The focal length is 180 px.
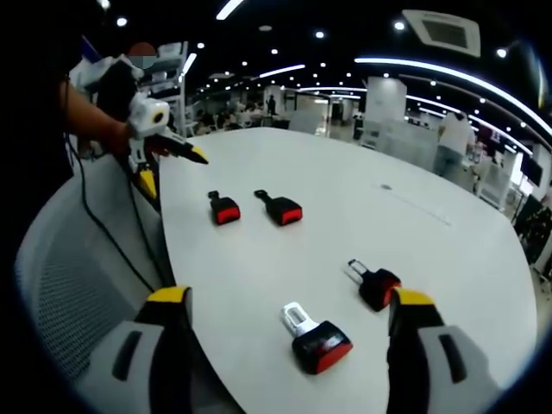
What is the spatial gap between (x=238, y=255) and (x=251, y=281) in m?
0.055

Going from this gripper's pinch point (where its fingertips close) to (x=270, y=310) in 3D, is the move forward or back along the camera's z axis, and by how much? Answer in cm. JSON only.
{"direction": "forward", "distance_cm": 7.1}

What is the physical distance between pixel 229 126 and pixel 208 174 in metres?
4.749

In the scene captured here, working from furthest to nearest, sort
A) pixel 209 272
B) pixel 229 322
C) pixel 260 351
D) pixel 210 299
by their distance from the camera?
pixel 209 272 → pixel 210 299 → pixel 229 322 → pixel 260 351

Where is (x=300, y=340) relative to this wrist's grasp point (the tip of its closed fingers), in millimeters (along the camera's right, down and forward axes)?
(14, 64, 18)

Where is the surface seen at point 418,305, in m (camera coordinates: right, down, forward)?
(0.076, 0.052, 0.069)

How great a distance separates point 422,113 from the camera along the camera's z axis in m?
3.996

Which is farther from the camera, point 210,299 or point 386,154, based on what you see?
point 386,154

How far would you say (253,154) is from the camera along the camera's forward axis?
31.22 inches

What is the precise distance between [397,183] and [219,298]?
0.688 m

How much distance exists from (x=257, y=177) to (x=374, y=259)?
412mm

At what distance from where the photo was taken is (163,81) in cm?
154.1

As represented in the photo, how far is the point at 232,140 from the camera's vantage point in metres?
1.161

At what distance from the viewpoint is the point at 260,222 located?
350 mm

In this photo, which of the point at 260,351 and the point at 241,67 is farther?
the point at 241,67

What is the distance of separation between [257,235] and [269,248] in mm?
39

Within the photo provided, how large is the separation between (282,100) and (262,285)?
265.07 inches

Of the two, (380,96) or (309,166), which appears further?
(380,96)

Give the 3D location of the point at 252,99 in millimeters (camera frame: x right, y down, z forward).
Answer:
(-1035, -3918, 5478)

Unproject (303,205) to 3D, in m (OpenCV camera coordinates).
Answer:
(0.049, -0.012, 0.415)

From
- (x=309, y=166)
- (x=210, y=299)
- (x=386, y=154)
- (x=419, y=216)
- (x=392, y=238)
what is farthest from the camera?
(x=386, y=154)

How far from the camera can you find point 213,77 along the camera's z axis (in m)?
4.482

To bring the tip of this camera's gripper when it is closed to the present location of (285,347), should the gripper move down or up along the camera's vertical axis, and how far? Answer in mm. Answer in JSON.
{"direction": "down", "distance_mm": 84}

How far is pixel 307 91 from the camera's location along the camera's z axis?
17.690ft

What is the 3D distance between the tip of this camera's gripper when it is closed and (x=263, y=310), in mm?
94

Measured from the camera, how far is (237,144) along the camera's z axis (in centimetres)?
102.4

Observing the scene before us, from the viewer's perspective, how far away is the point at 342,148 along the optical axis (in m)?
1.003
